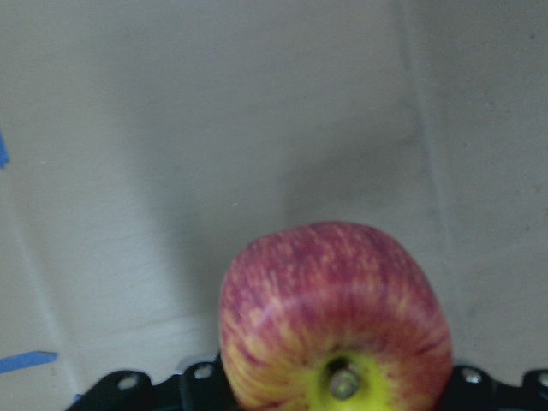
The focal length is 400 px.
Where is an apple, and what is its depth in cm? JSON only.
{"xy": [334, 324], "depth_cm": 10.2}
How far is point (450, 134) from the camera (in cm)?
21.7
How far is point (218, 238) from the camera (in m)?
0.237
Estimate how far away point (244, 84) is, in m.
0.219
